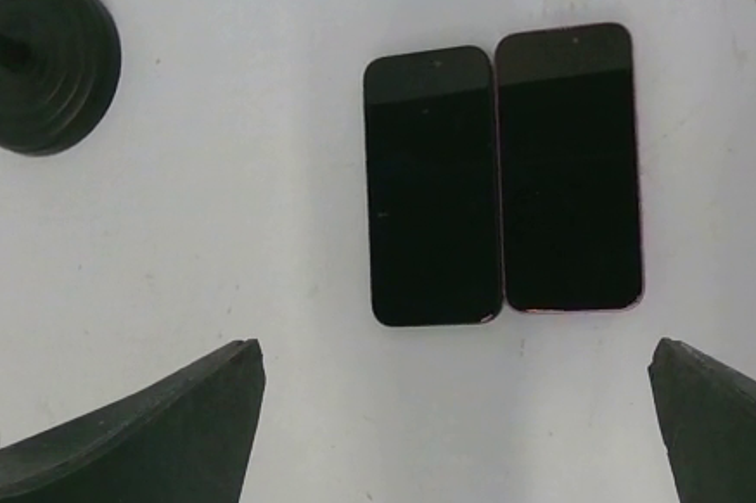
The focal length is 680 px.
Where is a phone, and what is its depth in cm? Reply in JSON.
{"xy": [566, 80], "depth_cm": 34.7}
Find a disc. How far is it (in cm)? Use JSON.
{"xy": [35, 111], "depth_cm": 41.0}
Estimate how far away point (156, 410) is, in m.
0.101
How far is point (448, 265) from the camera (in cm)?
35.7
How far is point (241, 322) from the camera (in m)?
0.388
